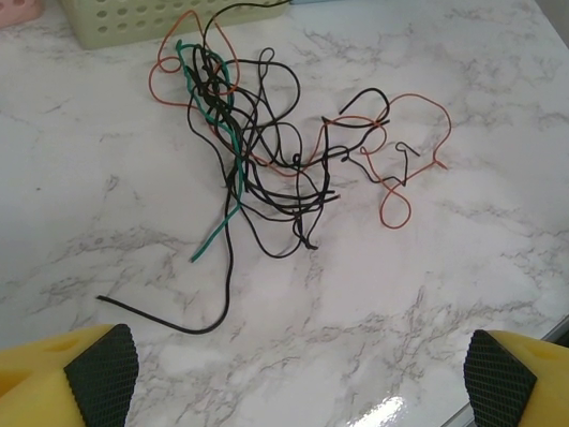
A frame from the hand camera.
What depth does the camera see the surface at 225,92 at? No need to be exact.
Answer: 34 centimeters
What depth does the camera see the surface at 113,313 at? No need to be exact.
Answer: 27 centimeters
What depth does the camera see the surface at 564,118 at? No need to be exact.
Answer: 52 centimeters
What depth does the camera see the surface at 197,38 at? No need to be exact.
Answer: 38 centimeters
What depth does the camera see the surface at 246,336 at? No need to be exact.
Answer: 30 centimeters
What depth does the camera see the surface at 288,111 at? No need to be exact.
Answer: 38 centimeters
